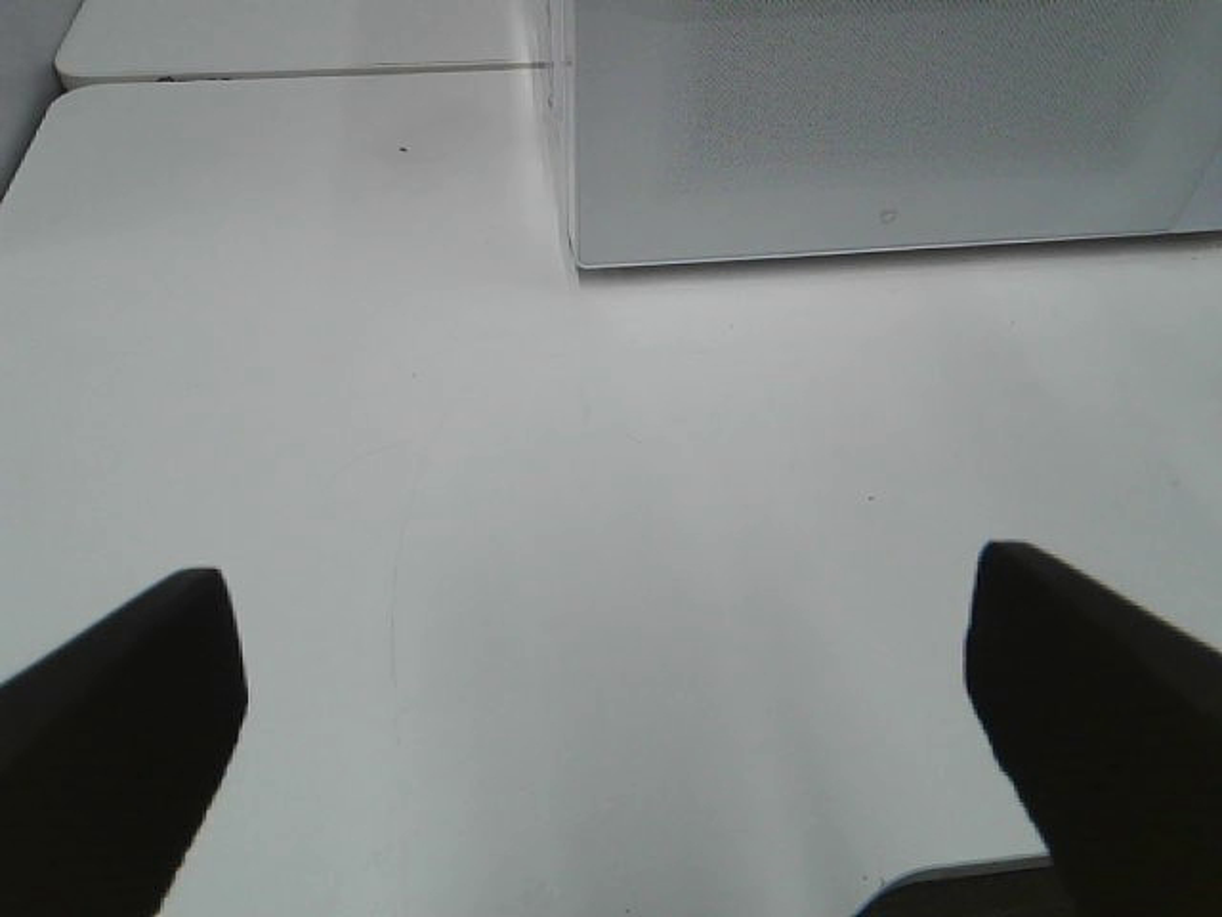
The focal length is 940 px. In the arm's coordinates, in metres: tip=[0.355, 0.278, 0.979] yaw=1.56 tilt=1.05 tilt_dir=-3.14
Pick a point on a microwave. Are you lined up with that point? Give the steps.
Microwave: at (879, 115)
Going straight down, the gripper lands: below the picture
Error right in the picture ≈ 0.140 m
Error up in the picture ≈ 0.377 m
Picture right, in the arm's axes = (cos(yaw), sin(yaw)) = (cos(1.56), sin(1.56)) = (0.011, 1.000)
Picture up, in the arm's axes = (-sin(yaw), cos(yaw)) = (-1.000, 0.011)
Move = error right × picture right + error up × picture up = 0.140 × (0.011, 1.000) + 0.377 × (-1.000, 0.011) = (-0.375, 0.144) m
New position = tip + move = (0.355, 0.278) + (-0.375, 0.144) = (-0.020, 0.422) m
Length of the move = √((-0.375)² + 0.144²) = 0.402 m
Lined up (within 0.02 m)? 0.402 ≥ 0.02, so no
